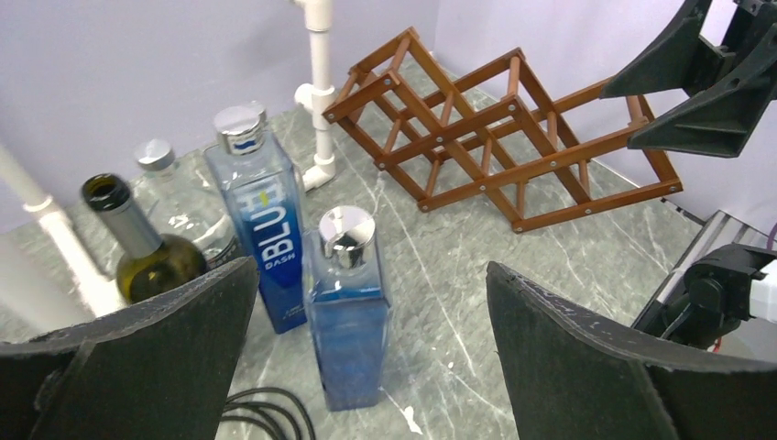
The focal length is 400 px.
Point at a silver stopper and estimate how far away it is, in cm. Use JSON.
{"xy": [241, 119], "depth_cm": 29.5}
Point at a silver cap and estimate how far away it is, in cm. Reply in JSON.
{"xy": [346, 225], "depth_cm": 23.9}
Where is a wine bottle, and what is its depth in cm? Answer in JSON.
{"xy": [163, 261], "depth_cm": 33.0}
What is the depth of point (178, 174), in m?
0.39
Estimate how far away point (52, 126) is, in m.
0.55
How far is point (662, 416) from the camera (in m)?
0.06
